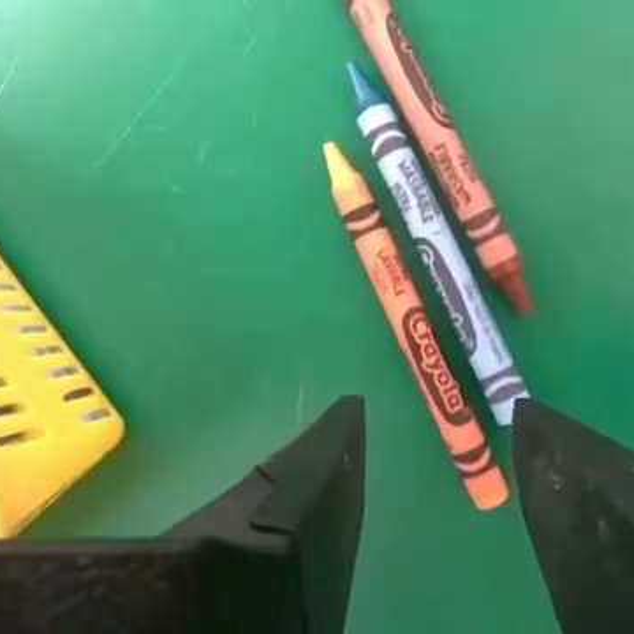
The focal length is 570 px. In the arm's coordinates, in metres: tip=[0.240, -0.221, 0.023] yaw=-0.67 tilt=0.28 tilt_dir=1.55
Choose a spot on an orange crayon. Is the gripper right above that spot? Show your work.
Orange crayon: at (416, 335)
Where the gripper would land: (449, 394)
Offset right in the picture ≈ -0.008 m
Offset up in the picture ≈ 0.013 m
Picture right, in the arm's axes = (cos(yaw), sin(yaw)) = (cos(-0.67), sin(-0.67)) = (0.784, -0.621)
Picture up, in the arm's axes = (-sin(yaw), cos(yaw)) = (0.621, 0.784)
Move = offset right · picture right + offset up · picture up = -0.008 · (0.784, -0.621) + 0.013 · (0.621, 0.784) = (0.002, 0.015) m
Target = tip + move = (0.240, -0.221) + (0.002, 0.015) = (0.242, -0.206) m
Length of the move = √(0.002² + 0.015²) = 0.015 m
Lined up (within 0.02 m)? 0.015 < 0.02, so yes
